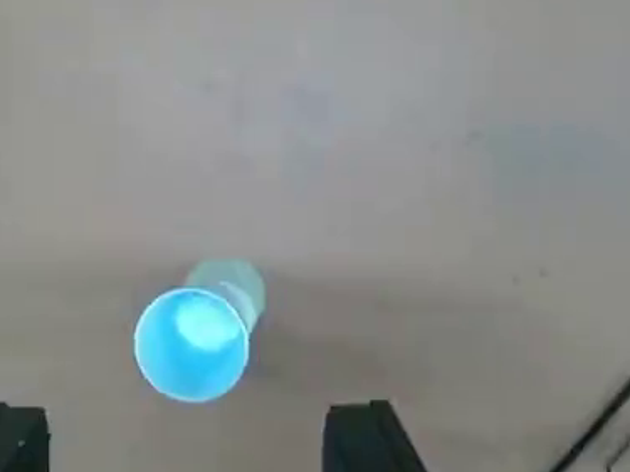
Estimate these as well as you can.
The spot at pixel 163,69 lies at roughly 56.3 cm from the camera.
distance from the spot at pixel 157,272 to the spot at pixel 330,338 is roughly 16.9 cm
The distance of the spot at pixel 533,316 from the spot at pixel 163,69 is about 40.0 cm.
Measured in 3D, the distance from the spot at pixel 192,182 to the spot at pixel 377,375 is 24.4 cm.
From the lens, the spot at pixel 546,15 is about 58.6 cm away.
From the viewpoint of this photo, the spot at pixel 192,182 is 57.7 cm away.
The depth of the spot at pixel 330,338 is 60.5 cm.
